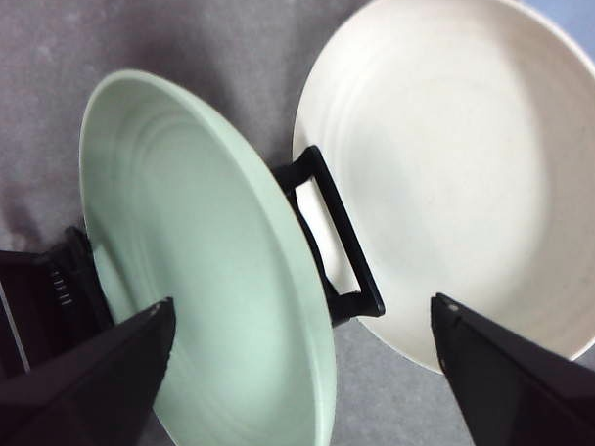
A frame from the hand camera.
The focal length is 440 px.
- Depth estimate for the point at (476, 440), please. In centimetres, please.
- About 10.9 centimetres.
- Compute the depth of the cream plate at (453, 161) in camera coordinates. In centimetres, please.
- The cream plate at (453, 161) sits about 24.4 centimetres away.
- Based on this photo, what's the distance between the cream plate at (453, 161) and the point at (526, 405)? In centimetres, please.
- My estimate is 17.6 centimetres.
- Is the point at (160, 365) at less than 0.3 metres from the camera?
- Yes.
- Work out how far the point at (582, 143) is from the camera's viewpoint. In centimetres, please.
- About 18.2 centimetres from the camera.
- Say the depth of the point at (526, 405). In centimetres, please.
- Depth: 8.8 centimetres.
